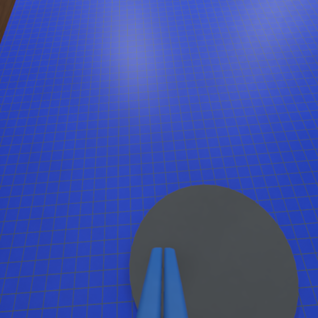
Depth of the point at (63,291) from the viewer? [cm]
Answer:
About 13.6 centimeters
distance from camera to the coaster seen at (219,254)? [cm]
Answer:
About 13.7 centimeters
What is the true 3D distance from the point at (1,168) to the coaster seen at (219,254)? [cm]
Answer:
About 17.6 centimeters
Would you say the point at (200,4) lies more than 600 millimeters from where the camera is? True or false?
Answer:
False
